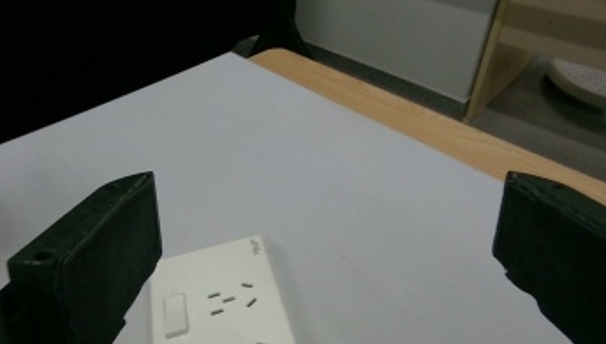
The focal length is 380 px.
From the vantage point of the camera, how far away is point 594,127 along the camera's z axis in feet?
4.852

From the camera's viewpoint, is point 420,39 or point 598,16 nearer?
point 598,16

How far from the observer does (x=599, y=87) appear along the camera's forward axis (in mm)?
1509

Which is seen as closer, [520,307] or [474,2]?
[520,307]

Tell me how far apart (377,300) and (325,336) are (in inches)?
1.88

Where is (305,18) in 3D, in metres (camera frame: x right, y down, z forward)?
(0.011, -0.722, 1.781)

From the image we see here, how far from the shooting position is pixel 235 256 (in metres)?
0.284

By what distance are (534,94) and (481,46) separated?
50.5 centimetres

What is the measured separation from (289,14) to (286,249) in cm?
133.9

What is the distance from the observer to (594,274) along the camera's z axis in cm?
7.0

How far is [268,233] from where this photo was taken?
331 millimetres

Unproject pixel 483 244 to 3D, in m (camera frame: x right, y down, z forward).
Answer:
(0.149, 0.060, 0.321)

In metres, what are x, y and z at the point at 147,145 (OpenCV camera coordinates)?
(-0.176, -0.030, 0.427)

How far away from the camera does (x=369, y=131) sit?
17.36 inches

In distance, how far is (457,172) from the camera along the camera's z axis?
38.8cm

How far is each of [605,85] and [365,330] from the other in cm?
175.3

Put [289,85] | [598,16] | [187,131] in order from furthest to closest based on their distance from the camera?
[598,16], [289,85], [187,131]

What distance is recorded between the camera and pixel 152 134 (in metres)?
0.442

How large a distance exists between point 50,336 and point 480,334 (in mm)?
273

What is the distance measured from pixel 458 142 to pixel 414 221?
0.532 feet

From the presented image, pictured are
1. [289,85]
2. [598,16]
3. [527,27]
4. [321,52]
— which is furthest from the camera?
[321,52]

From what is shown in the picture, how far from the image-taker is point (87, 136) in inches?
17.31
